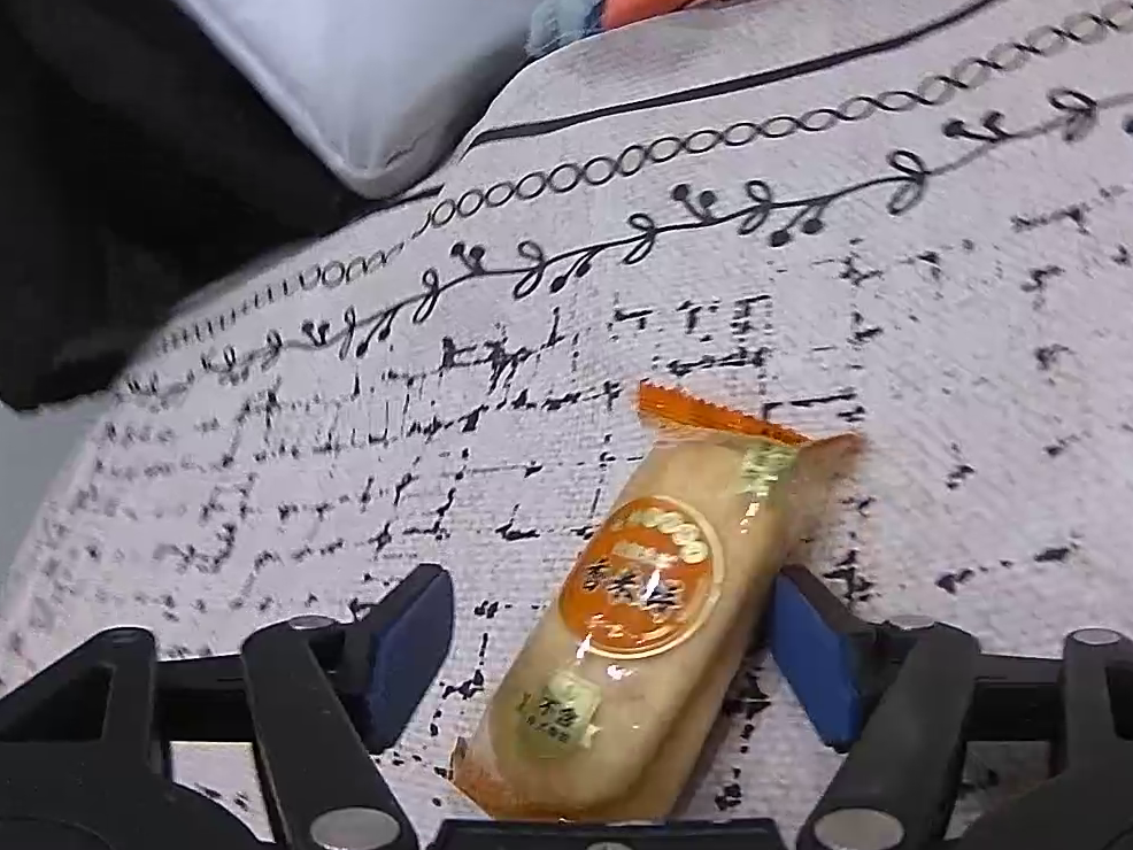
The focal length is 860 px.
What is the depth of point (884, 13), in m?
0.231
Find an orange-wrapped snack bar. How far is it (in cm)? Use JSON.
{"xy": [600, 716], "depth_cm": 12.0}
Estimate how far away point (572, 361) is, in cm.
22.8
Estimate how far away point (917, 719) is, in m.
0.074
